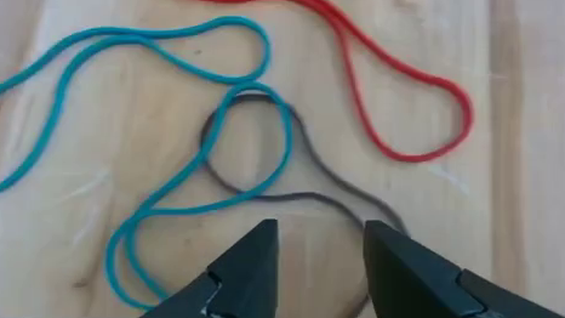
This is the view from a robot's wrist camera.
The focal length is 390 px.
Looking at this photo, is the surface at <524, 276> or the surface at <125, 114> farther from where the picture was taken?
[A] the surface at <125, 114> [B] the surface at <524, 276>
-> A
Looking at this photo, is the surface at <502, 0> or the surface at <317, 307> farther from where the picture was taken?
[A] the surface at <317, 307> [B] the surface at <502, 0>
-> B
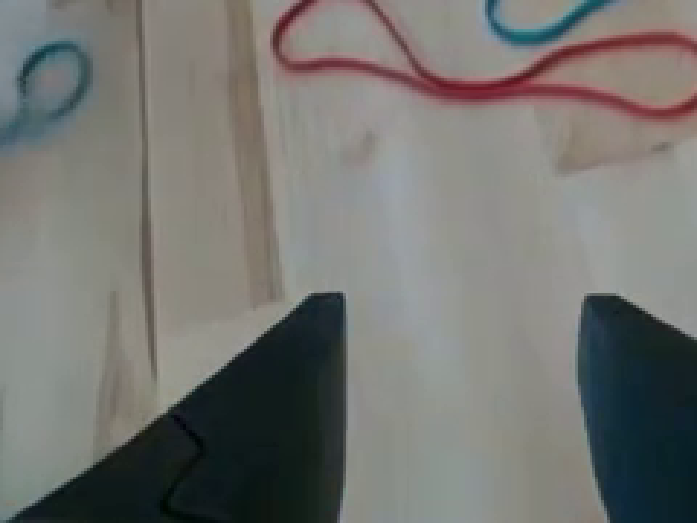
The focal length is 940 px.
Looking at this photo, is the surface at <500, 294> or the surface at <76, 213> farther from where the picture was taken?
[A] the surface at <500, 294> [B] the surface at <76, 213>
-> B
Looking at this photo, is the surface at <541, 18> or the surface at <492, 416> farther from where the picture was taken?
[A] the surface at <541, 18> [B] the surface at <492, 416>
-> A
